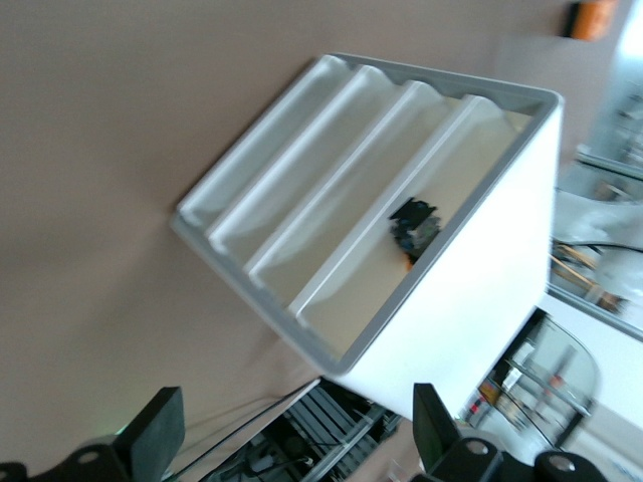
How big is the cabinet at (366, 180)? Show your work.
Real size ≈ 44.0 cm
Opposite edges: (266, 109), (537, 304)
Apparent size = √((537 − 266)² + (304 − 109)²) = 334 px
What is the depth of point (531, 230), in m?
0.39
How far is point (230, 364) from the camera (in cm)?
61.6
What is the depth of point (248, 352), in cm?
63.3
